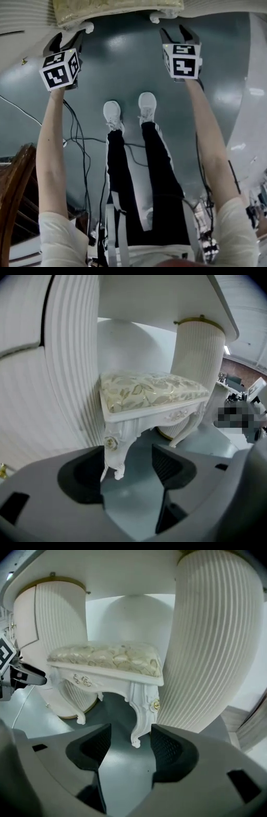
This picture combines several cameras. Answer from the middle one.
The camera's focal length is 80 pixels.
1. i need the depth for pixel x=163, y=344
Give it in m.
0.50 meters
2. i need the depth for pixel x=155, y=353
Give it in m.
0.55 meters
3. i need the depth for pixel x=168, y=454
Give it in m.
0.06 meters
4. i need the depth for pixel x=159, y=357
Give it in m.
0.56 meters
